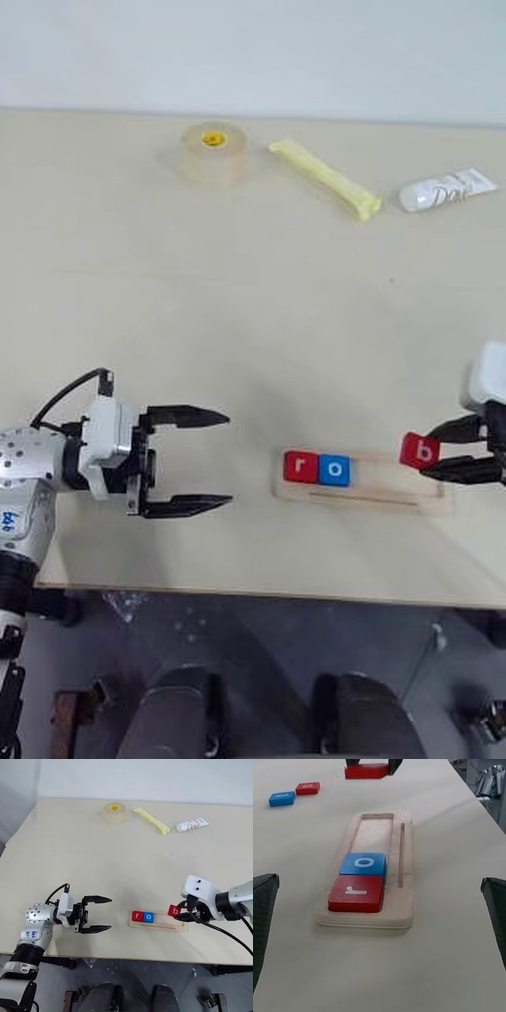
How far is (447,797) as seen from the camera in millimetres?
355

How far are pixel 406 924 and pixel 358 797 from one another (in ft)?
0.80

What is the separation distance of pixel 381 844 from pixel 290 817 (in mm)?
136

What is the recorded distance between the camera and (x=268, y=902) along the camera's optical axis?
0.299 ft

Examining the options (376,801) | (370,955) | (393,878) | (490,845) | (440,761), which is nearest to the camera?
(370,955)

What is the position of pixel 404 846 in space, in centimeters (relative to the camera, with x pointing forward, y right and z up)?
(24.5, 2.0, 3.2)

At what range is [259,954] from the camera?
0.08m

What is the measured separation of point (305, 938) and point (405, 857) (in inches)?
3.83

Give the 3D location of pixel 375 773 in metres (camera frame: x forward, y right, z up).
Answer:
(0.270, -0.004, 0.103)

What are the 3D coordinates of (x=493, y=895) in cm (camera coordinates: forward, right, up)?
(10.0, 3.6, -0.3)

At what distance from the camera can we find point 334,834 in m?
0.29

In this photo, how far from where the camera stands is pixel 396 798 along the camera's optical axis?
1.179 ft

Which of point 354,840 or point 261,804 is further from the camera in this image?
point 261,804

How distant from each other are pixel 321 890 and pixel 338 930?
0.03 m

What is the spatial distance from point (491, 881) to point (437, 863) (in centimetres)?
13.5

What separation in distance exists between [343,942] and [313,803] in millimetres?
246

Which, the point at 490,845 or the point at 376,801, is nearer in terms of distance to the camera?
the point at 490,845

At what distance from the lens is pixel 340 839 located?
27.8cm

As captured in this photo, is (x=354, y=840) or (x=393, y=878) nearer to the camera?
(x=393, y=878)

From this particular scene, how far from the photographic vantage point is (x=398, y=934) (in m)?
0.17

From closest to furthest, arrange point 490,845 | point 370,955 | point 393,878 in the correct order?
point 370,955, point 393,878, point 490,845

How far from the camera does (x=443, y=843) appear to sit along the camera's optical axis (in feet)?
0.86

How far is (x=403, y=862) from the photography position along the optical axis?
0.22m
